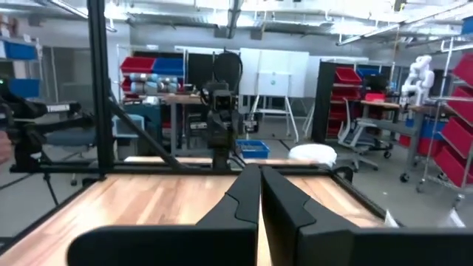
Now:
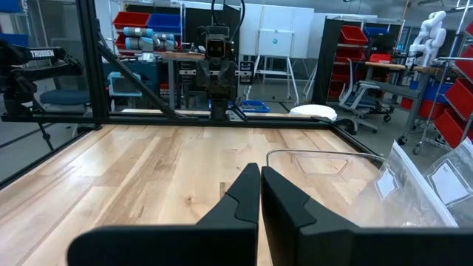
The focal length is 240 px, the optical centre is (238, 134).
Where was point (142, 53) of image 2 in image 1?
[146, 96]
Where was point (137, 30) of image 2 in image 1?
[142, 76]
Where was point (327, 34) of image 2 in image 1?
[323, 75]
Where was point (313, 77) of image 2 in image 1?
[311, 114]
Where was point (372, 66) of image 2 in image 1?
[368, 105]
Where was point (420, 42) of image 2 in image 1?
[411, 83]
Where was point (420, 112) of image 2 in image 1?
[419, 149]
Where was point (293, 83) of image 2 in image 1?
[292, 121]
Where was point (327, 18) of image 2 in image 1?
[321, 61]
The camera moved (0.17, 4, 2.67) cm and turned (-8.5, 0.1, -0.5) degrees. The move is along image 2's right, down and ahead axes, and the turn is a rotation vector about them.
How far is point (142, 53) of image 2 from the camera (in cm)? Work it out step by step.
Same point in image 1: (146, 96)
Lens distortion: small
With the camera's turn undone = (146, 96) rotated by (8.5, -0.1, 0.5) degrees = (143, 57)
Parallax in y = 57 - 53 = 4 px, too small to triangulate
Depth by eye ≈ 232.2 cm
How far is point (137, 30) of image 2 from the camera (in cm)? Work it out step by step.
Same point in image 1: (142, 76)
Lens distortion: small
With the camera's turn undone = (142, 76) rotated by (8.5, -0.1, 0.5) degrees = (137, 36)
Parallax in y = 36 - 30 = 6 px, too small to triangulate
Depth by eye ≈ 218.7 cm
